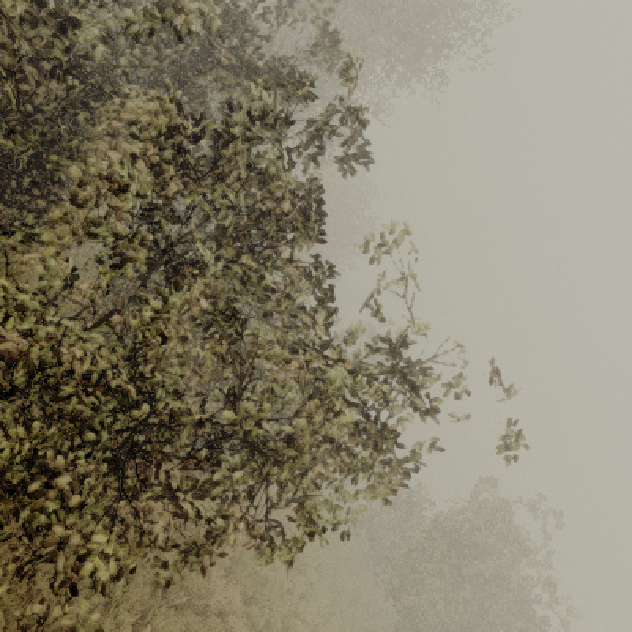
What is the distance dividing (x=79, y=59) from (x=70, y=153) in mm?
1502

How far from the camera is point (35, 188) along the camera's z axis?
275 inches

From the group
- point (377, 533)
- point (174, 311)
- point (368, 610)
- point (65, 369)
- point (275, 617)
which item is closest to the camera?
point (174, 311)

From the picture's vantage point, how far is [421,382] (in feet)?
20.0

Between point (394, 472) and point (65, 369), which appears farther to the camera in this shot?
point (394, 472)

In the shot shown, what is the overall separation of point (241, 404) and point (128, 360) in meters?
1.60

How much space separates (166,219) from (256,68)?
156 inches

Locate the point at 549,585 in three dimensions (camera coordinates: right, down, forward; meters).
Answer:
(7.79, 8.86, 17.34)

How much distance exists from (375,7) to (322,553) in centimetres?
1749

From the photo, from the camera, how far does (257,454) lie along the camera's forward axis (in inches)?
190

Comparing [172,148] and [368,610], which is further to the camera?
[368,610]

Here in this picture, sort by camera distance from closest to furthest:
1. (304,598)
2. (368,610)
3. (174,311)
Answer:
(174,311), (304,598), (368,610)

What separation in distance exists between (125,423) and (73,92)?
457 cm

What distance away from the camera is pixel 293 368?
4.28 meters

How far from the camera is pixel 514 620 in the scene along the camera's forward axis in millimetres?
17846

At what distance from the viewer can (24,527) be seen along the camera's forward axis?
4.36 m

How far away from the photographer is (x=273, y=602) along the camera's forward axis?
12.0 meters

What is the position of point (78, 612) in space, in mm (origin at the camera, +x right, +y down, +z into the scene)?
(-1834, 2265, 4180)

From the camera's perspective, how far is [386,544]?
2173 centimetres

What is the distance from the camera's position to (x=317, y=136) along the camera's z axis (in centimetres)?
507

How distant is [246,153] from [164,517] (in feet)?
9.85

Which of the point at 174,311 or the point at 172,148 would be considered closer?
the point at 174,311

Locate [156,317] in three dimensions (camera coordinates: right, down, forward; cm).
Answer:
(-121, -1, 390)
